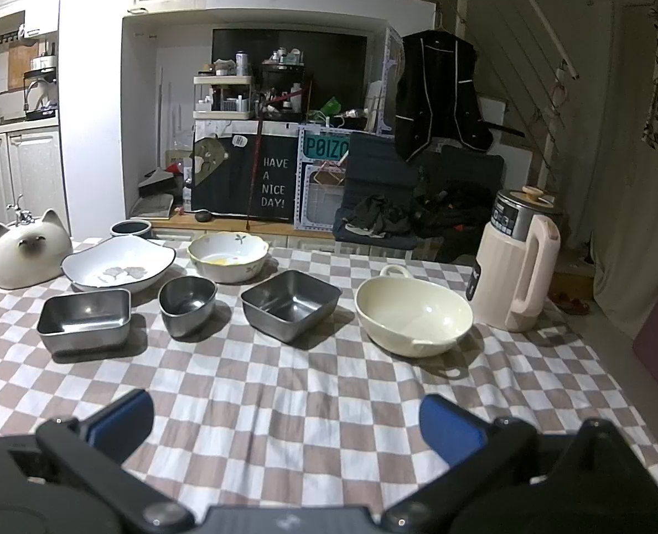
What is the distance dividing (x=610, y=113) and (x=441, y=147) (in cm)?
135.9

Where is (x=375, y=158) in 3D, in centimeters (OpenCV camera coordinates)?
(23.9, -55.1, 203.5)

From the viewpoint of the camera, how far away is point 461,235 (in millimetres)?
1907

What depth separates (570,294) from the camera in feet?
8.339

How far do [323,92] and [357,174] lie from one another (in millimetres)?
625

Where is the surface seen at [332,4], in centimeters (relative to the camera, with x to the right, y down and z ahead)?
(4.8, -131.1, 175.5)

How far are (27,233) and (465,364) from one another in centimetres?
72.5

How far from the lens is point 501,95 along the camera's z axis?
2001 mm

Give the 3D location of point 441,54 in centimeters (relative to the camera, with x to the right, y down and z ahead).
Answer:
(58.6, -108.2, 184.2)

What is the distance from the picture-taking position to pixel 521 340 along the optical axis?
2.071ft

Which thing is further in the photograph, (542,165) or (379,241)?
(542,165)

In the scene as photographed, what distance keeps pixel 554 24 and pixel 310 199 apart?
1.843 meters

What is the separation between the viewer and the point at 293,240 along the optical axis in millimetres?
2333

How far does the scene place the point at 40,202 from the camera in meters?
2.117

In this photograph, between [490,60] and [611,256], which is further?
[611,256]

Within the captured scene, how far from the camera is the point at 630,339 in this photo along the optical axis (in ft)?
7.104

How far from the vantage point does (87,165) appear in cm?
204.8

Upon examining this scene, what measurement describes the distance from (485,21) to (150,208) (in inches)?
87.08

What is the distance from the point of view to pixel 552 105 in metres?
2.011

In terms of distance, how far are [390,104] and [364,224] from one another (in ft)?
2.184

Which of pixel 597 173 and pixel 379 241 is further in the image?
pixel 597 173
